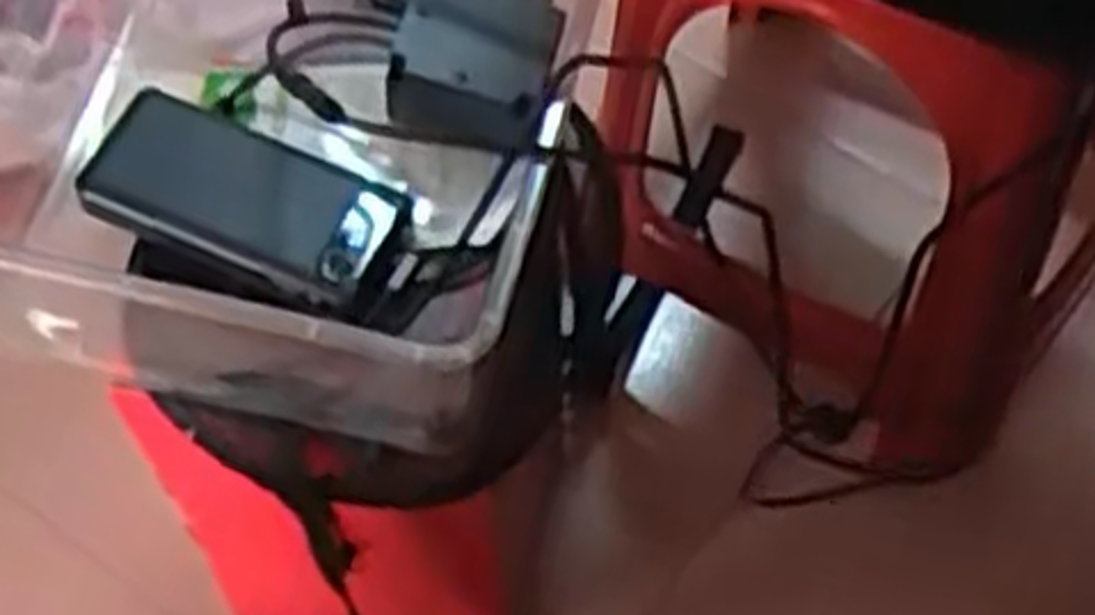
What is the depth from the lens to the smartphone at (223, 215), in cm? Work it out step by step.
Edge pixels: (102, 142), (392, 267)
Physical size across the line of sight ≈ 15.6 cm
Size in the image = √((392 − 102)² + (267 − 142)²) = 316 px
Focal length ≈ 1620 px
Depth = focal length × physical size / size in the image = 1620 × 15.6 / 316 = 80.0 cm
